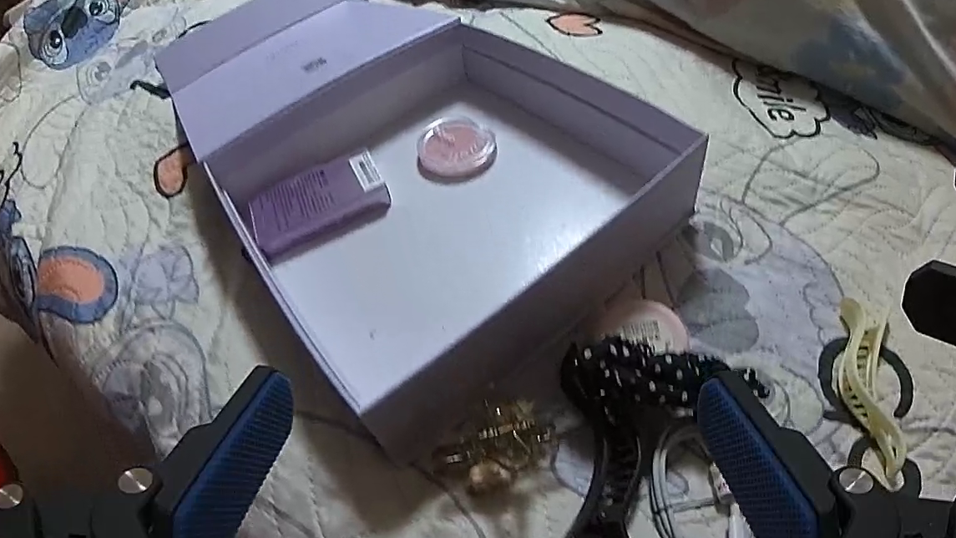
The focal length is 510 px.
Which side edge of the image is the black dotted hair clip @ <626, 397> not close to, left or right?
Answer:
left
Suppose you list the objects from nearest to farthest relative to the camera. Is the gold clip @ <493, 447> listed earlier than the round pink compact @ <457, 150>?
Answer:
yes
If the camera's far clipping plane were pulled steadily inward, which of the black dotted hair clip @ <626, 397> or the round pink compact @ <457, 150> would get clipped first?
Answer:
the round pink compact
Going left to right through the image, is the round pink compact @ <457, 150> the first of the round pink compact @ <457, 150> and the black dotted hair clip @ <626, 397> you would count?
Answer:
yes
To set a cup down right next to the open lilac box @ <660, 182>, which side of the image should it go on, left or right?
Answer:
right
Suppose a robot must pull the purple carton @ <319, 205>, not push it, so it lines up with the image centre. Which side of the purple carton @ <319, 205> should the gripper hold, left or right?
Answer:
right
